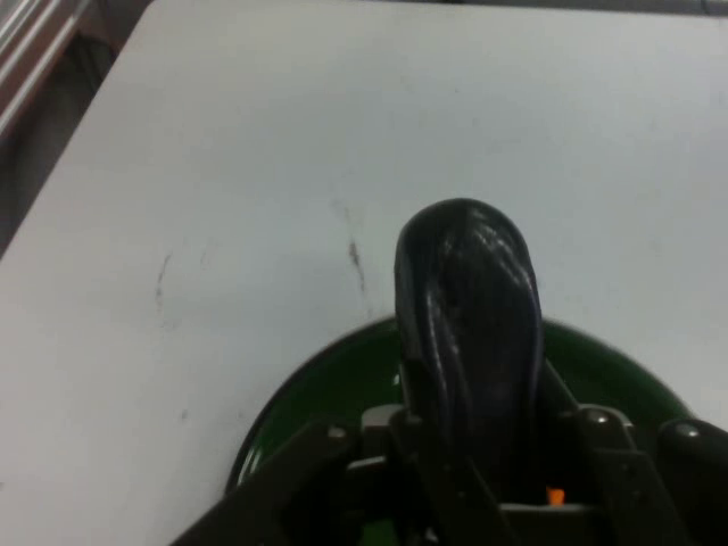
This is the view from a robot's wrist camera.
(1) From the camera's viewpoint, is point x=30, y=69 closer in than point x=116, y=175? Answer yes or no.
Solution: No
(2) Distance from camera: which is greater, point x=652, y=55 or point x=364, y=198?
Solution: Point x=652, y=55
(3) Point x=423, y=228 and point x=254, y=344: which one is nearer to the camera?
Solution: Point x=423, y=228
(4) How far is point x=562, y=18 away from point x=30, y=69 in centimetres?
Solution: ~47.1 cm
(5) How far apart, point to point, are point x=423, y=228 and point x=116, y=175 in centimetres?
Solution: ~34.2 cm
(6) How far is point x=562, y=18 from where the picture was taken in centimetres?
Solution: ~54.2 cm
